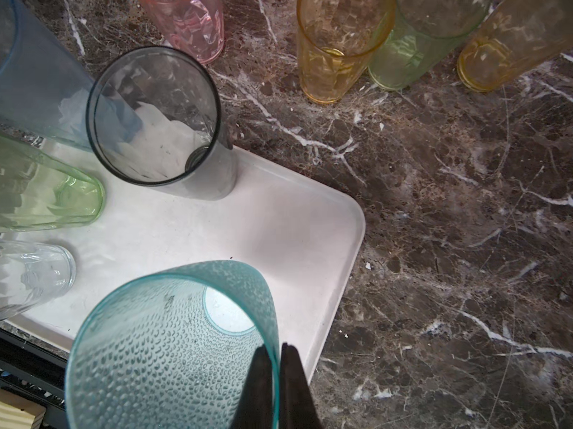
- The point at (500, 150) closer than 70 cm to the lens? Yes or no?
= Yes
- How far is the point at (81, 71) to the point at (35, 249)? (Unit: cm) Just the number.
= 16.9
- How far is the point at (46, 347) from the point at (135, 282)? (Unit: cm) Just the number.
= 30.6
